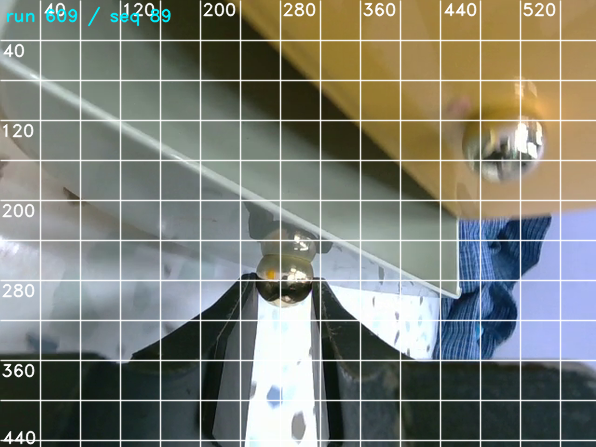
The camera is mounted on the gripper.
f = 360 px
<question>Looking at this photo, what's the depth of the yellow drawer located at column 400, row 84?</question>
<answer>95 mm</answer>
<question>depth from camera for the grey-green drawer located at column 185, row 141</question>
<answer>163 mm</answer>
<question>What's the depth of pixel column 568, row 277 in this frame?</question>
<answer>587 mm</answer>
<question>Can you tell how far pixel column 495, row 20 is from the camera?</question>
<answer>74 mm</answer>
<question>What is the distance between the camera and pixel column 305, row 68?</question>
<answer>93 mm</answer>
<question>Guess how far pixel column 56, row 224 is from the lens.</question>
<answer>134 mm</answer>
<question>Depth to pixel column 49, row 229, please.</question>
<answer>132 mm</answer>
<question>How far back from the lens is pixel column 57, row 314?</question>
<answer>132 mm</answer>
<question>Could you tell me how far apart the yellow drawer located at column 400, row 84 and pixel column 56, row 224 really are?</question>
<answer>129 mm</answer>
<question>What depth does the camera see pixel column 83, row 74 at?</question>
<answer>114 mm</answer>
